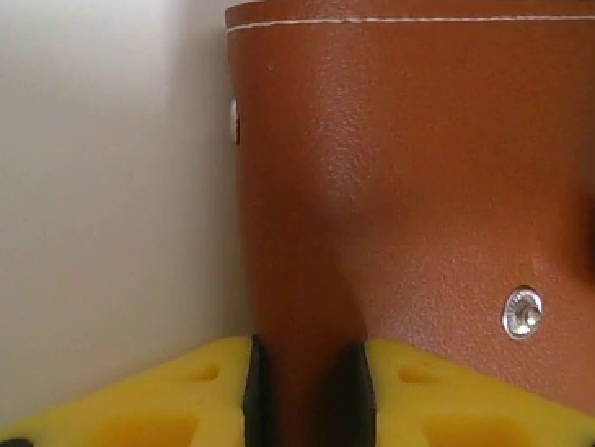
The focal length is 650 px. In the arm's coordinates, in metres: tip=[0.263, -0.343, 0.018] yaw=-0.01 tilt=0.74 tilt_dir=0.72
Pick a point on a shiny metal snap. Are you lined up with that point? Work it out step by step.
Shiny metal snap: pixel (524, 310)
Going straight down, the gripper lands at: (311, 370)
Offset right in the image ≈ 0.033 m
Offset up in the image ≈ 0.006 m
Image right, in the arm's axes = (cos(yaw), sin(yaw)) = (cos(-0.01), sin(-0.01)) = (1.000, -0.010)
Image up, in the arm's axes = (-sin(yaw), cos(yaw)) = (0.010, 1.000)
Move = offset right · image right + offset up · image up = 0.033 · (1.000, -0.010) + 0.006 · (0.010, 1.000) = (0.033, 0.006) m
New position = tip + move = (0.263, -0.343) + (0.033, 0.006) = (0.296, -0.337) m
Distance to move = √(0.033² + 0.006²) = 0.034 m
Lined up (within 0.02 m)? 0.034 ≥ 0.02, so no
